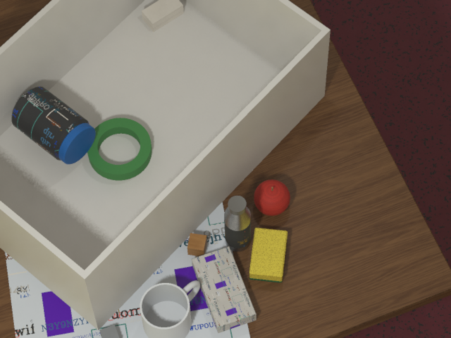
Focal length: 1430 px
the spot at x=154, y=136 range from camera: 2.57 meters
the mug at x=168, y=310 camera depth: 2.41 meters
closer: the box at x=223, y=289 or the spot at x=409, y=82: the box at x=223, y=289
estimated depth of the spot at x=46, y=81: 2.59 meters
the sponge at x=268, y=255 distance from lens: 2.43 meters
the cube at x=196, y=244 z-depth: 2.44 meters
